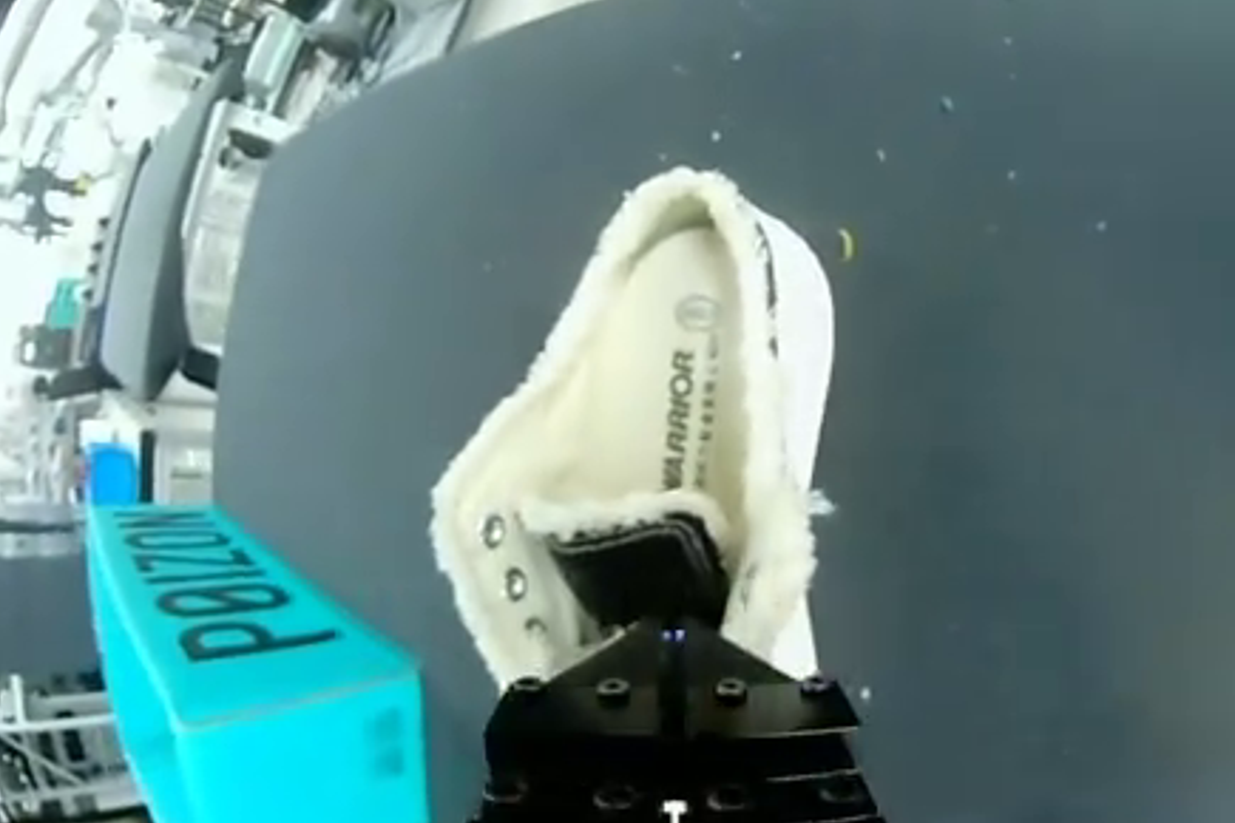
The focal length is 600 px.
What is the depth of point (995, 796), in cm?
16.1
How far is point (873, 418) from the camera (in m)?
0.198
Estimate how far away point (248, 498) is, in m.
0.441
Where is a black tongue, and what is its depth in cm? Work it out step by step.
Pixel: (657, 569)
Opposite edges: (560, 570), (725, 570)
Size in pixels = 725 − 560 = 165 px
True size ≈ 3.9 cm
Distance from the camera = focal length × true size ÷ size in pixels = 600 × 3.9 ÷ 165 = 14.2 cm
